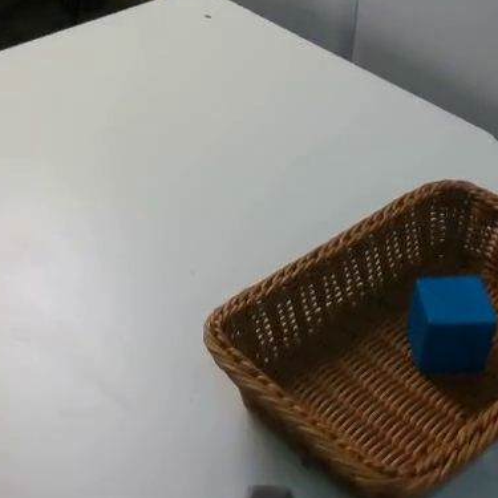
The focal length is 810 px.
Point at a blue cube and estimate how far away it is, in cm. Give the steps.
Position in the image: (452, 318)
Endpoints: (452, 276), (452, 373)
Size in pixels = 373 − 276 = 97 px
Actual size ≈ 7.0 cm
Distance = focal length × actual size ÷ size in pixels = 810 × 7.0 ÷ 97 = 58.5 cm
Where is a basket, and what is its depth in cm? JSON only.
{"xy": [312, 344], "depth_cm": 60.7}
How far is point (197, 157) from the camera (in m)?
0.799
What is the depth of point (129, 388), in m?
0.585
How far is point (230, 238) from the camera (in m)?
0.711
